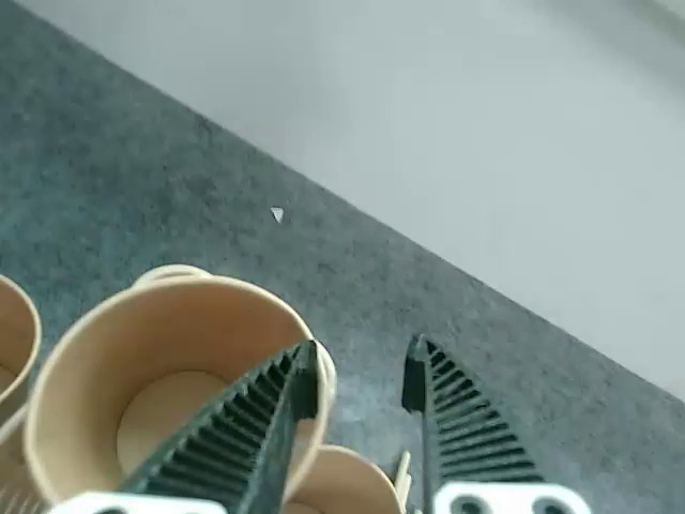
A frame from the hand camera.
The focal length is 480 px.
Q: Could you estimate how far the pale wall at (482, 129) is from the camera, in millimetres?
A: around 314 millimetres
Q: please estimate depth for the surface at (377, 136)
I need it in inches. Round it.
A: around 14 inches
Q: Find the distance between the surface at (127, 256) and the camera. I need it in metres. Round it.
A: around 0.33 metres
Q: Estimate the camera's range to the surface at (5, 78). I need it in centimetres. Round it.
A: around 36 centimetres
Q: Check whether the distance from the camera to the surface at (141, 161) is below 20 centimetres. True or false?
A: false
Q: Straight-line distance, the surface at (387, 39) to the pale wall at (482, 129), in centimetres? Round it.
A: around 8 centimetres
